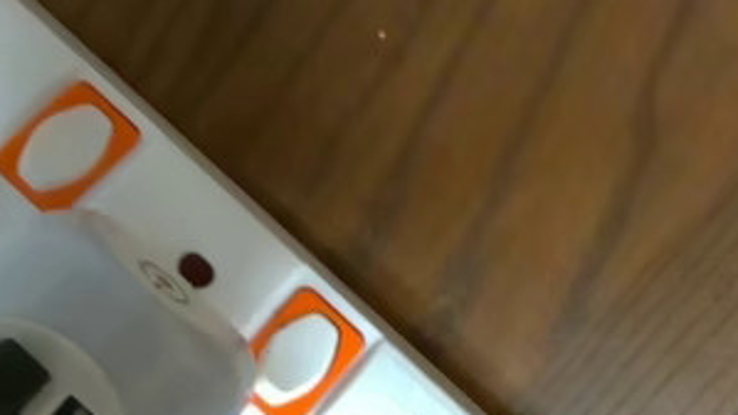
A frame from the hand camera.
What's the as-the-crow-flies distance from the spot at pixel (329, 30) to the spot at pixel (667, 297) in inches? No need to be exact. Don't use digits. Three inches
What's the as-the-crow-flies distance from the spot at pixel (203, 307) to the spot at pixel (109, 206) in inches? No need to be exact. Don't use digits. One inch
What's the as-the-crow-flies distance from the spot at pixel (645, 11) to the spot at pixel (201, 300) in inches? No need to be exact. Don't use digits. Four inches
